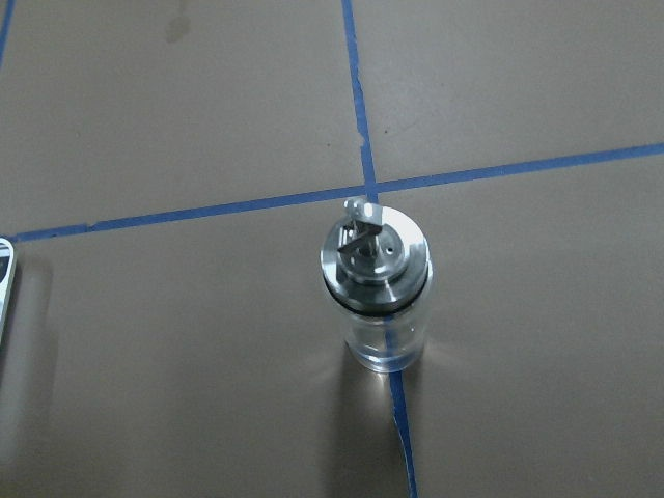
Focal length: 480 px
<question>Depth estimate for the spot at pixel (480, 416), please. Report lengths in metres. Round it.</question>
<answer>0.35 m</answer>
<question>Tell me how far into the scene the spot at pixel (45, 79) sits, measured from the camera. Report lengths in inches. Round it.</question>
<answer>21 in</answer>
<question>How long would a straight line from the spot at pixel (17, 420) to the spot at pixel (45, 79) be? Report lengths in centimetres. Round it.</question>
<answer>36 cm</answer>
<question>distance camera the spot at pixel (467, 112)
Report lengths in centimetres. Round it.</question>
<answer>45 cm</answer>
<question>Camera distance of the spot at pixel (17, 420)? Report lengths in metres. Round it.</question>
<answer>0.38 m</answer>
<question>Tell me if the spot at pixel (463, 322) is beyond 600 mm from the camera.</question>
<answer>no</answer>
